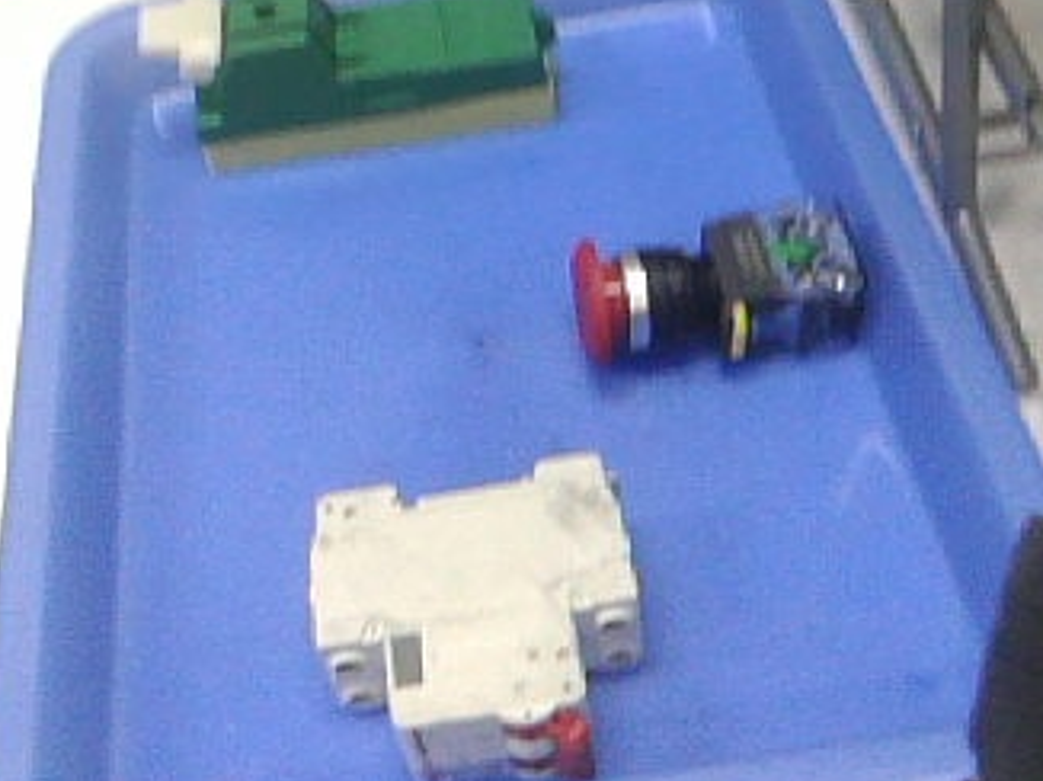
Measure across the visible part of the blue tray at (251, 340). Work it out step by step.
Actual span ≈ 25.9 cm
Edges: (10, 478), (977, 322)
Span in the image = sqrt((977 - 10)^2 + (478 - 322)^2) = 980 px
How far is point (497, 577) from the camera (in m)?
0.369
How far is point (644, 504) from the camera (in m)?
0.417
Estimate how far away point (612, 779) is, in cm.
37.1
